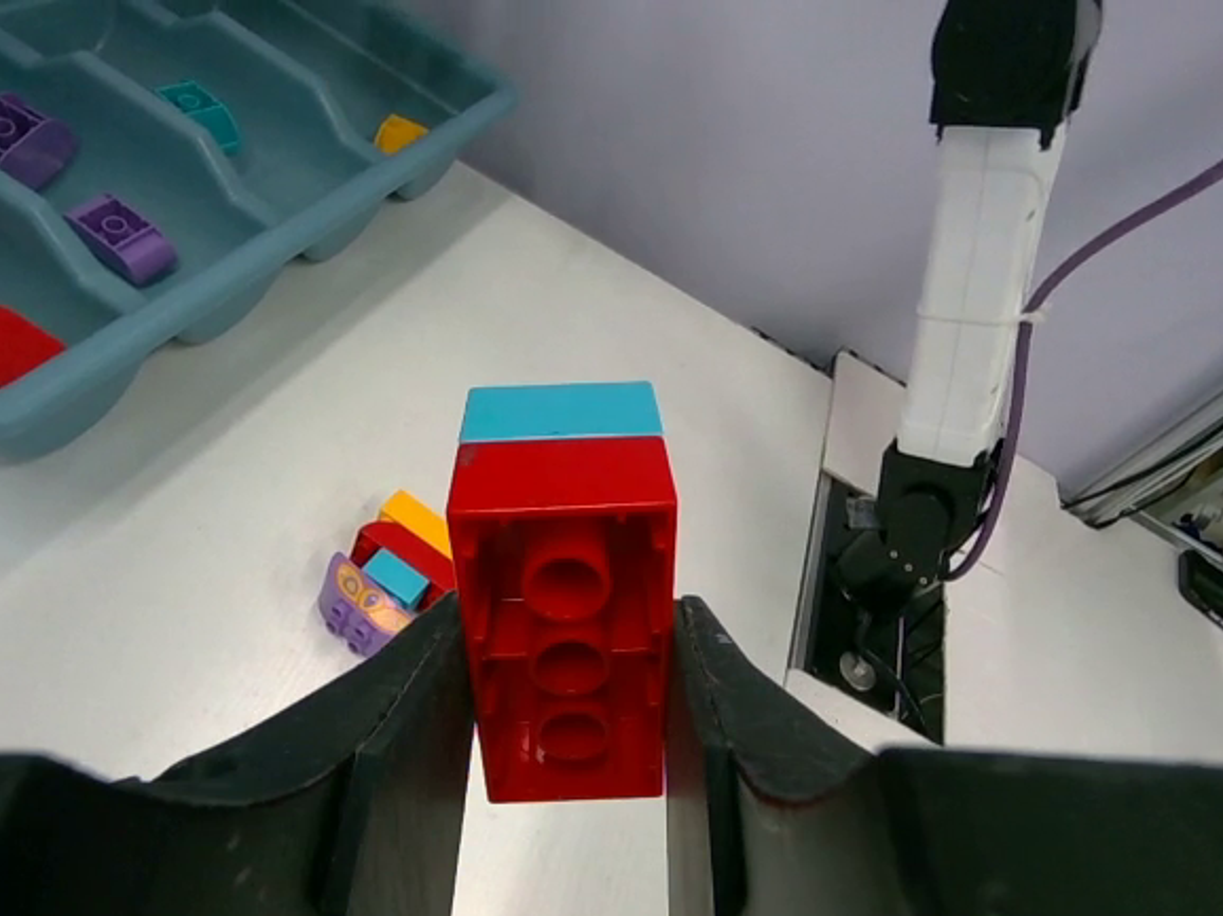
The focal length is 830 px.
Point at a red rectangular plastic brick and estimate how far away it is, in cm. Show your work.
Location: (561, 523)
Edges: (464, 623), (671, 615)
Size in the image = √((671 − 464)² + (623 − 615)²) = 207 px
True size ≈ 3.1 cm
Distance from the camera = focal length × true size / size in the image = 830 × 3.1 / 207 = 12.4 cm
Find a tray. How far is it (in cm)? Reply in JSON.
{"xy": [307, 75], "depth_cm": 58.6}
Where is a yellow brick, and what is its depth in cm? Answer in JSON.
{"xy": [400, 508], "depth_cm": 46.2}
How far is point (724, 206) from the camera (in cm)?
75.1
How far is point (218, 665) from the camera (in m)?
0.404
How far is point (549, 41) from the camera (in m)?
0.691
